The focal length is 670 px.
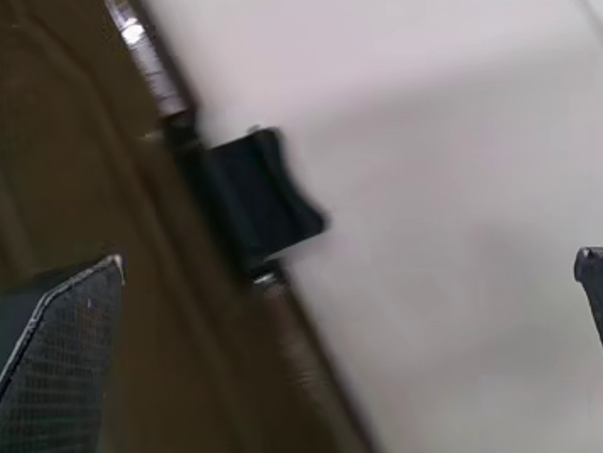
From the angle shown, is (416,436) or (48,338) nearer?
(48,338)

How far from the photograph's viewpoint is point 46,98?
17.0cm

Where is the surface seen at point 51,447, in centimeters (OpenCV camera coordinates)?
(-2.7, 2.4, 7.0)

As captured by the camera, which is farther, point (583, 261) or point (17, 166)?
point (17, 166)

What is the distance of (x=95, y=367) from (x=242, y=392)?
0.064 m

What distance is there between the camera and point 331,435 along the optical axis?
146 mm

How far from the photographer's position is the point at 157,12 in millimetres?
183

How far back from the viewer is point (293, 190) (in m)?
0.169

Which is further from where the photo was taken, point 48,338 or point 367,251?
point 367,251

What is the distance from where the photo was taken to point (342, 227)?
16.8 centimetres

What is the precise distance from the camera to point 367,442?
0.146 metres

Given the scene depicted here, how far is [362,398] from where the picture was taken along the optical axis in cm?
15.0

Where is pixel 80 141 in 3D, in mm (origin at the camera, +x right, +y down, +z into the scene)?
(-56, -22, 167)

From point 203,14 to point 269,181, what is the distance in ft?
0.180

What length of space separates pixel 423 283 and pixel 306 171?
1.59 inches

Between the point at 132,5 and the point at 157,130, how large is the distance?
0.039 meters

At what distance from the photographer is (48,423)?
7.0 cm

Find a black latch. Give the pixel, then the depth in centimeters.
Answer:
(260, 196), 16.7 centimeters
